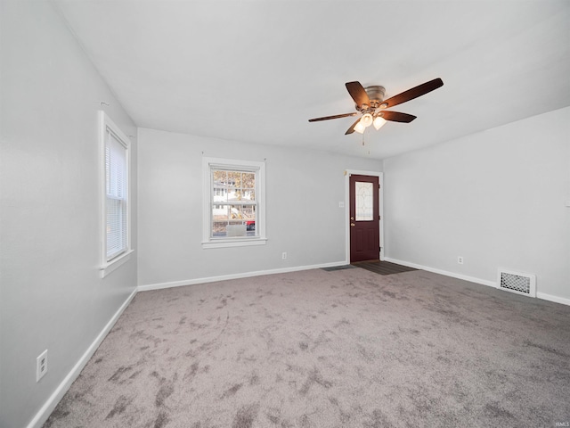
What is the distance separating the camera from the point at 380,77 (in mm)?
2146

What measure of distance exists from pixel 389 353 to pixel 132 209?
3.63 metres

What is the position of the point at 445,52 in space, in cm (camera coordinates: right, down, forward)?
(134, -135, 182)

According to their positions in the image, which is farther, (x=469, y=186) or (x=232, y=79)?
(x=469, y=186)

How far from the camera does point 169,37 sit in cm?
168

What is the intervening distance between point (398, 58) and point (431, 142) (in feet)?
9.62

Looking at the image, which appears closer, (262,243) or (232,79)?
(232,79)

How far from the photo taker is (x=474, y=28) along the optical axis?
1.60m

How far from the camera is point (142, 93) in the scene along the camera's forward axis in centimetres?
247

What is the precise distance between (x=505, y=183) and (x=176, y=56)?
4734 mm

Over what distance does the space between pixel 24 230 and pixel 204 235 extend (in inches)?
106

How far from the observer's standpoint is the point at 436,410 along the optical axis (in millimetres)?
1339

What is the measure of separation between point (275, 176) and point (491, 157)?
366cm

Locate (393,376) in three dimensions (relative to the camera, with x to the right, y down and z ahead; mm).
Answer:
(804, 1208, 1620)

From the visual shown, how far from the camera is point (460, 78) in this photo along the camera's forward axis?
2.19 m

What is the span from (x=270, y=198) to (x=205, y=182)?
4.09 ft

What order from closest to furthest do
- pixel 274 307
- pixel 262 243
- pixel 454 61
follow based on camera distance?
1. pixel 454 61
2. pixel 274 307
3. pixel 262 243

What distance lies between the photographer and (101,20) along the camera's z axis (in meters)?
1.55

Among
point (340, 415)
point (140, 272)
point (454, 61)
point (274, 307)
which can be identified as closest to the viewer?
point (340, 415)

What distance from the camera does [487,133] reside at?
11.8 ft

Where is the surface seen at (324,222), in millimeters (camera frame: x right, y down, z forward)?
(888, 190, 4887)

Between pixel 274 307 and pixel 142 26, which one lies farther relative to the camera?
pixel 274 307

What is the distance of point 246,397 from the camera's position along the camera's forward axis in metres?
1.44
